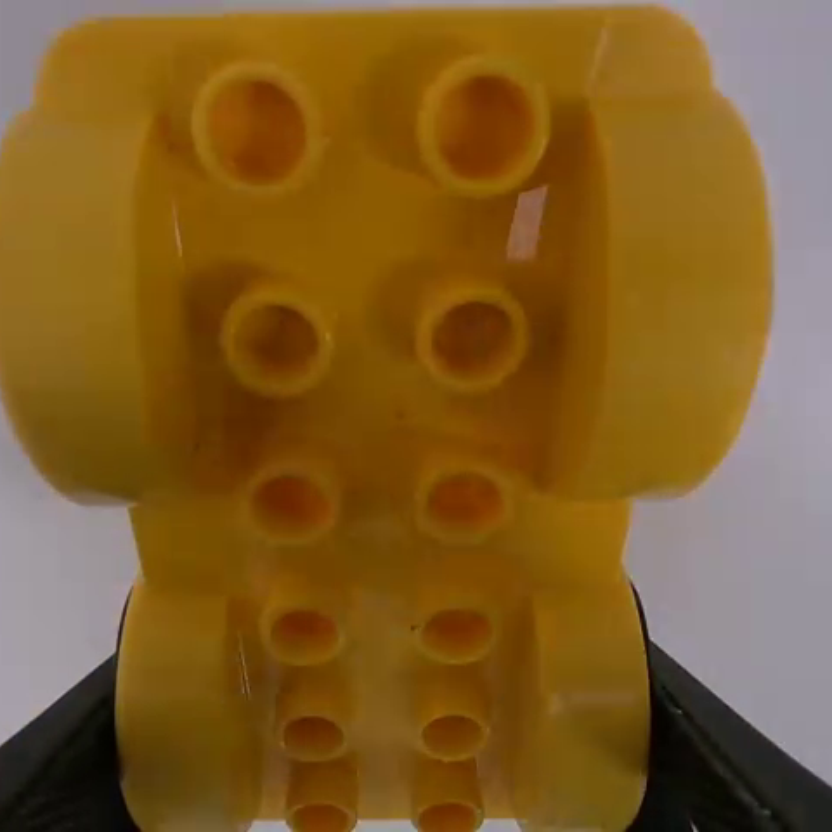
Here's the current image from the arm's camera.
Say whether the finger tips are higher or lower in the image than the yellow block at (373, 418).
lower
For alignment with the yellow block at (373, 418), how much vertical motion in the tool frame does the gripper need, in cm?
up by 4.5 cm
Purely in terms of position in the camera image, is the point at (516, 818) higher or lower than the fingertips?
lower
